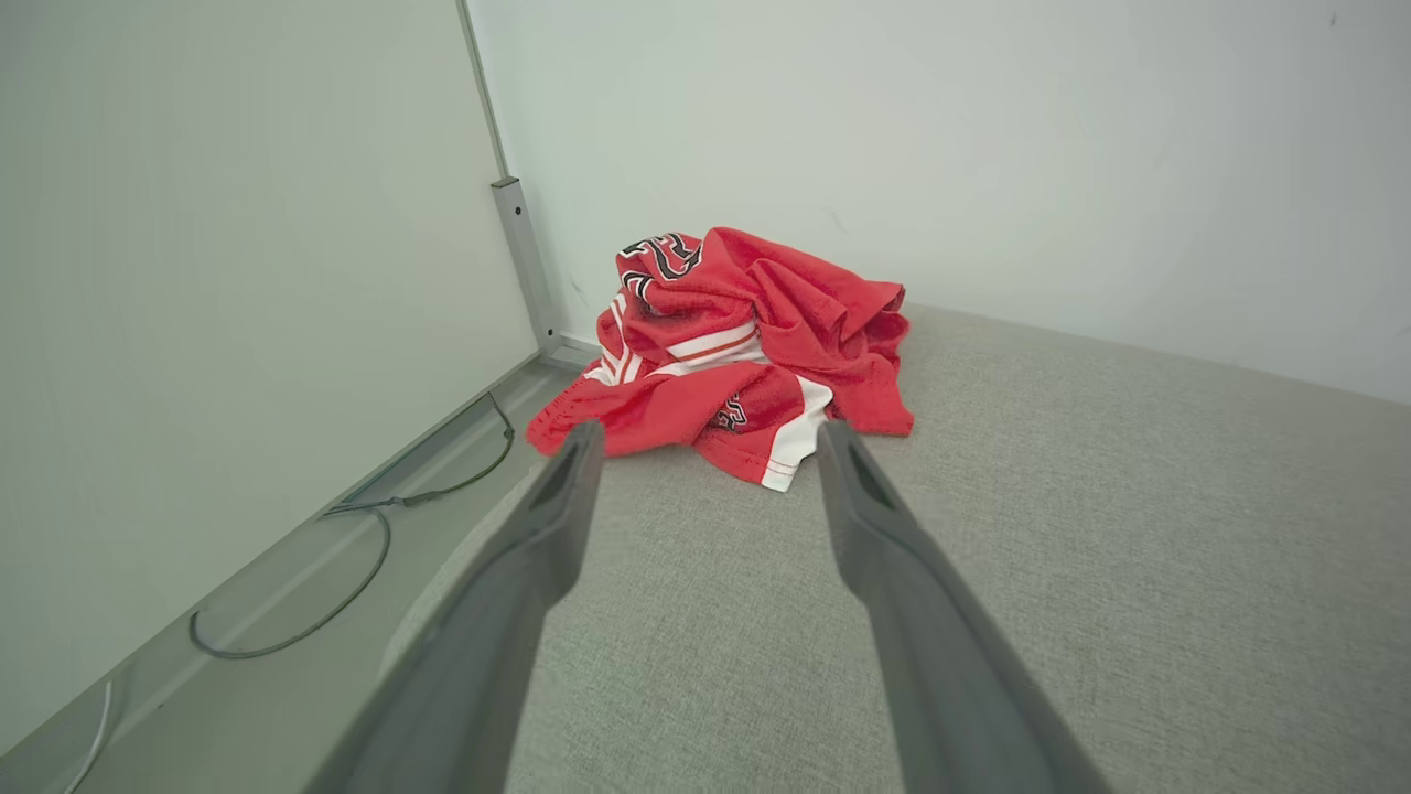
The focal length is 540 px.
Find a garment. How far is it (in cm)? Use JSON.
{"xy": [739, 342], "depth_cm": 34.0}
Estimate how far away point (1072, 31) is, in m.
0.452
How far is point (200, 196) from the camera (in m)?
0.482
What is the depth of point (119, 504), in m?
0.482
